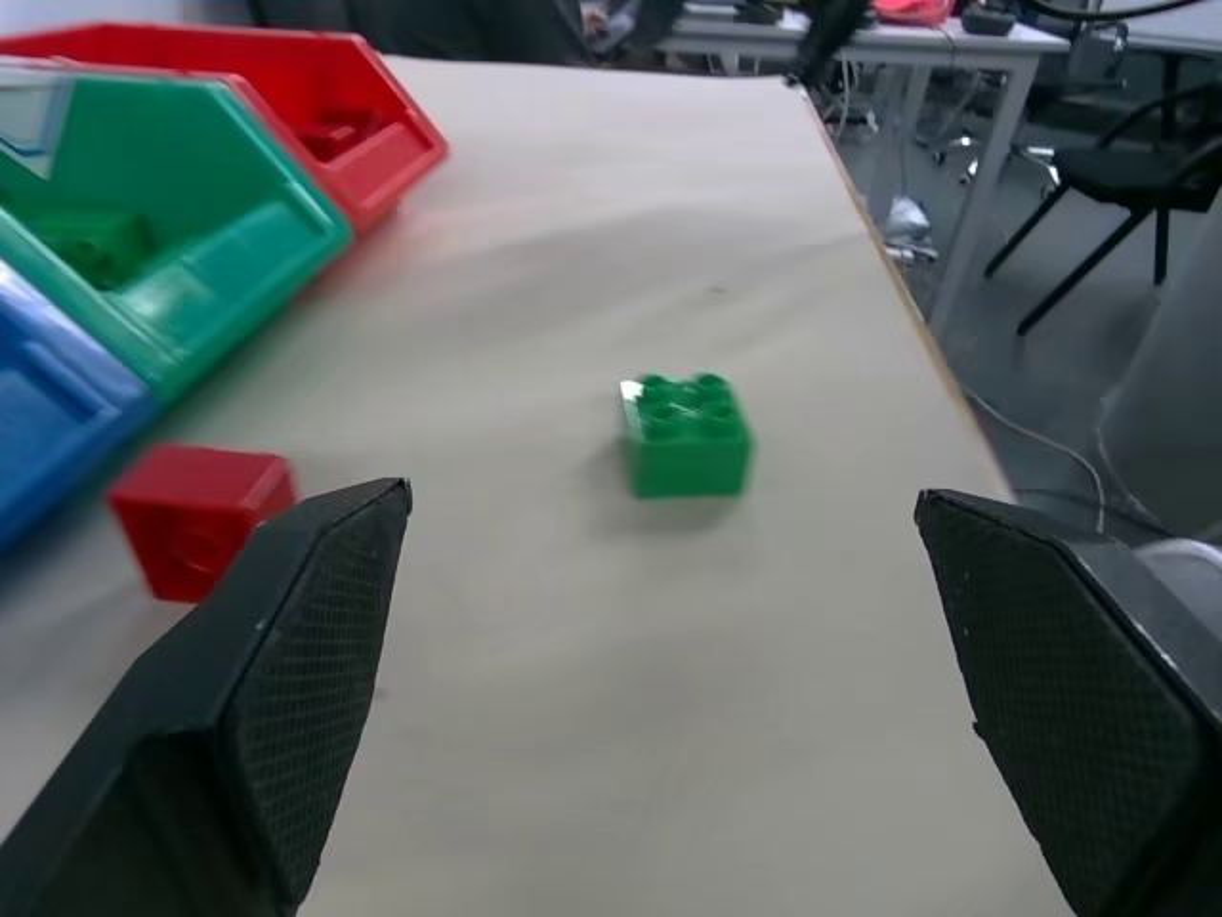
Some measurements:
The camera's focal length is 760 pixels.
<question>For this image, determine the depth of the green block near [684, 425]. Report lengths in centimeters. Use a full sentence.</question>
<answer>The distance from the camera to the green block near [684, 425] is 20.8 cm.</answer>
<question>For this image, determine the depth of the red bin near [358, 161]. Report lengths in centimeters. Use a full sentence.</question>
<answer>The distance from the camera to the red bin near [358, 161] is 31.0 cm.</answer>
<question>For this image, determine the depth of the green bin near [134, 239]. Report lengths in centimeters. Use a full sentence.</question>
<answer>The distance from the camera to the green bin near [134, 239] is 28.0 cm.</answer>
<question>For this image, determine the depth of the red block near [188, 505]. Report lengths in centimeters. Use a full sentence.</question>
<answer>The distance from the camera to the red block near [188, 505] is 15.4 cm.</answer>
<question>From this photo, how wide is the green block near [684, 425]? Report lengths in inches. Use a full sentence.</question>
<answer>The true width of the green block near [684, 425] is 1.3 in.</answer>
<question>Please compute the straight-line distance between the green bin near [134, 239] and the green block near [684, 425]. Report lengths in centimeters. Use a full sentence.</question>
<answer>The straight-line distance between the green bin near [134, 239] and the green block near [684, 425] is 22.4 cm.</answer>
